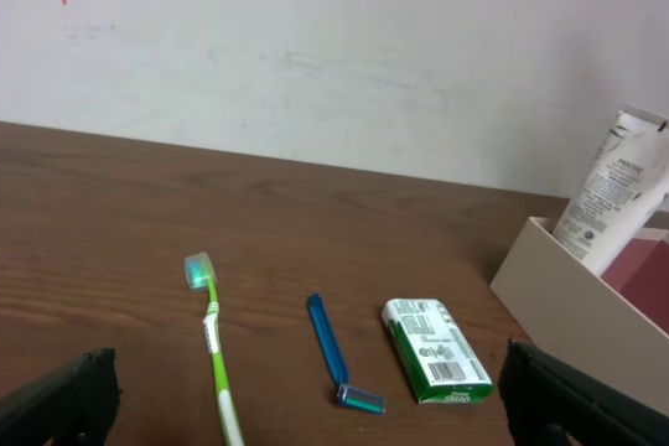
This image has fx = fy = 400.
[request] Calculate the tool-frame translation, excluding approach, that aligns the gripper with the green packet.
A: right by 0.103 meters, down by 0.150 meters B: left by 0.103 meters, up by 0.150 meters C: right by 0.103 meters, up by 0.150 meters D: left by 0.103 meters, down by 0.150 meters
[reply] A
[request] how far the tube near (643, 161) from gripper fingers
A: 0.344 meters B: 0.202 meters
[reply] A
[request] Along the gripper's pointing direction, how far is the fingertip plane from the green toothbrush?
A: 0.219 meters B: 0.101 meters
[reply] A
